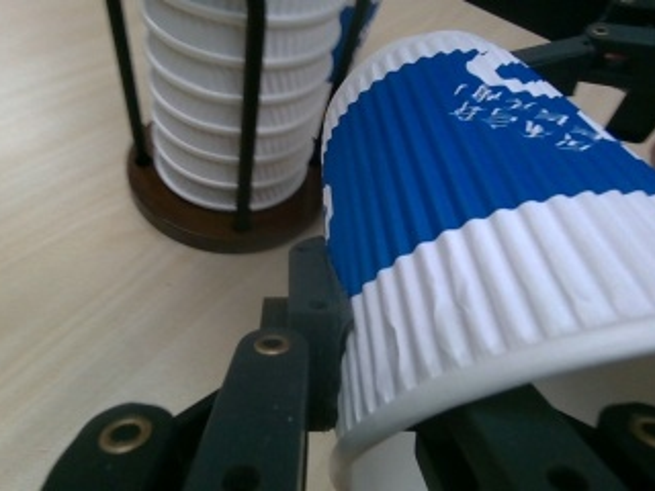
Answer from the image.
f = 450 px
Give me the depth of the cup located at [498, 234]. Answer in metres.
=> 0.072
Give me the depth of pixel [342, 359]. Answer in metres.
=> 0.081
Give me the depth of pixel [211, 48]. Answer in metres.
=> 0.149
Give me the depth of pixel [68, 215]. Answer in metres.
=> 0.203
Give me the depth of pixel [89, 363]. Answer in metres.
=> 0.164
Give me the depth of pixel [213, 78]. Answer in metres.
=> 0.157
